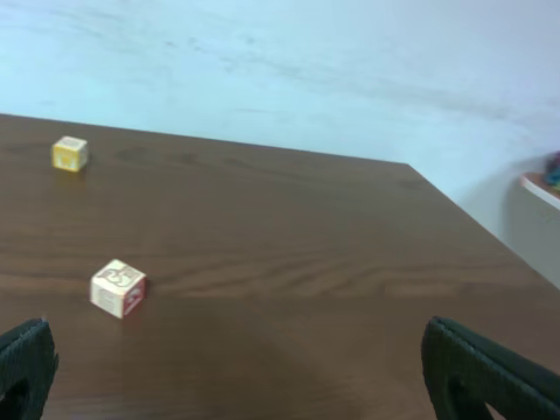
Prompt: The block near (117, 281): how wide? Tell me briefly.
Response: roughly 0.042 m

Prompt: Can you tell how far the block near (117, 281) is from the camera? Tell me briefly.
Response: That's 0.293 m.

